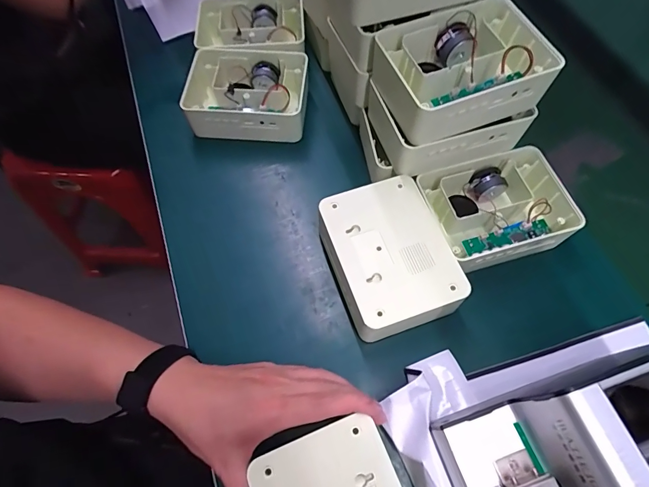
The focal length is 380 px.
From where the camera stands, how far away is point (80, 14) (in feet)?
2.10

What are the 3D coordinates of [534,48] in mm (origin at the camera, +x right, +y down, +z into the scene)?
(194, -180, 355)

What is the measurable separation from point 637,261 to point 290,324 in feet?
1.28

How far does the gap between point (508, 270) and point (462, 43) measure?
22.8 cm

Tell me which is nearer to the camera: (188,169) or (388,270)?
(388,270)

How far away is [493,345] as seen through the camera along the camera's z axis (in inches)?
14.48

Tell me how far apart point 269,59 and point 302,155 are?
0.13 m

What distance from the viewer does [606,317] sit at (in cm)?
38.0

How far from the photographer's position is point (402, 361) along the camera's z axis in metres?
0.37

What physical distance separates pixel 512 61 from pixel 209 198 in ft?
1.15

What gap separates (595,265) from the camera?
0.42 metres

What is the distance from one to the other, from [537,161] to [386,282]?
22.3cm

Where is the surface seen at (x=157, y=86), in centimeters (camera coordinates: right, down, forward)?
(-29.0, -27.2, 66.6)

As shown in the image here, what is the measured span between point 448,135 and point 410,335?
193mm

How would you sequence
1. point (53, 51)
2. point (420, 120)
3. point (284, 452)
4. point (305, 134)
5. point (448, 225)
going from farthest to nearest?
point (53, 51), point (305, 134), point (448, 225), point (420, 120), point (284, 452)

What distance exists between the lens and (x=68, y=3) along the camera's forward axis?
456mm

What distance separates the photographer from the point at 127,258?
1.08 m

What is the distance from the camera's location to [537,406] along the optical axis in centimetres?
26.6

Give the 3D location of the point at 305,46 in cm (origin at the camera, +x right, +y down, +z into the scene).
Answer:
(-2.4, -25.1, 49.1)

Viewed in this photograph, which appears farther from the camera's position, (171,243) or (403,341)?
(171,243)

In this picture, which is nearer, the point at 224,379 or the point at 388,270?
the point at 224,379

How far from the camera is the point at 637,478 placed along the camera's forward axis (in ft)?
0.65

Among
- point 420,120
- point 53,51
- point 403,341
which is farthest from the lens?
point 53,51
